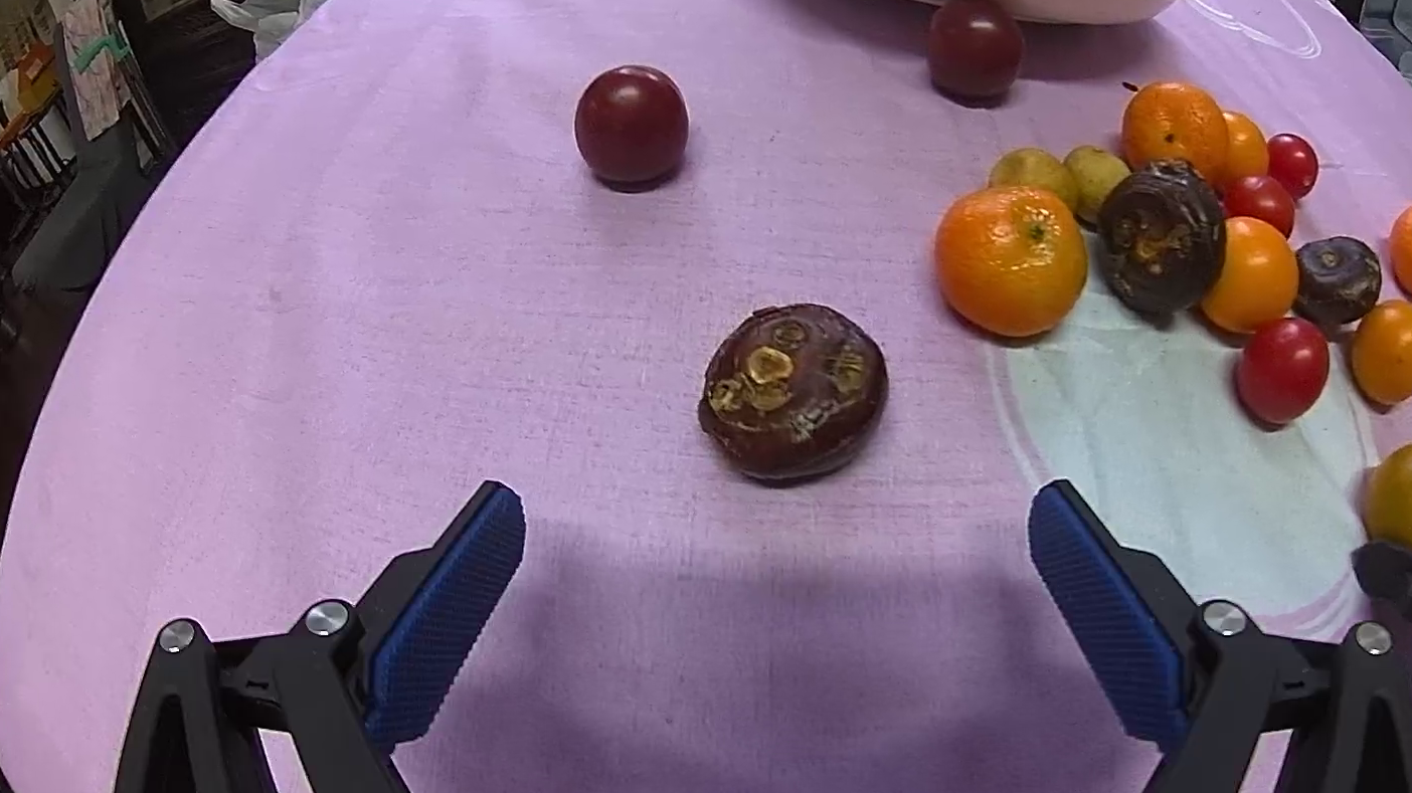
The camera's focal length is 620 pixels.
From the image, the width of the dark wrinkled fruit near (795, 392) is estimated at 4.2 centimeters.
The camera's distance to the dark wrinkled fruit near (795, 392) comes out to 13.0 centimeters.
